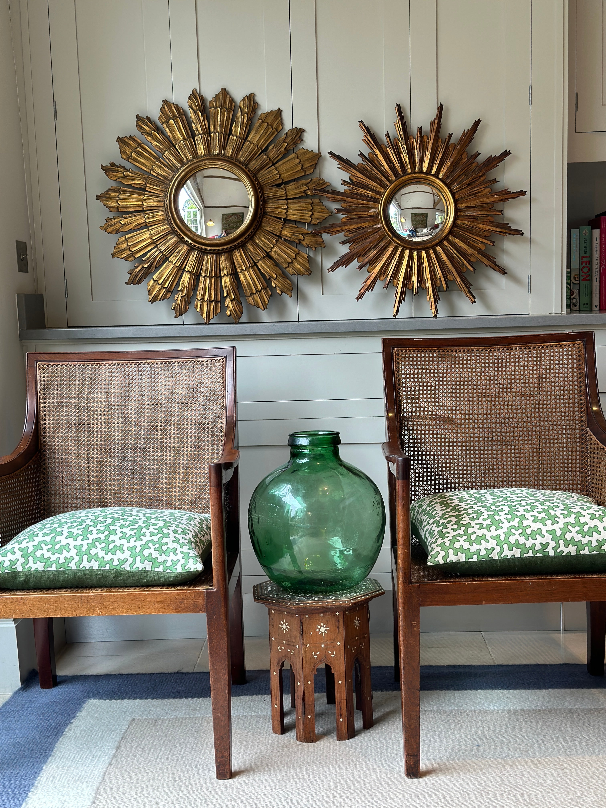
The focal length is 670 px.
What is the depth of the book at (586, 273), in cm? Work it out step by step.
Opposite edges: (585, 226), (585, 311)
Actual span ≈ 31.4 cm
Apparent span = 311 - 226 = 85 px
Distance = focal length · actual span / apparent span = 670 · 31.4 / 85 = 247.5 cm
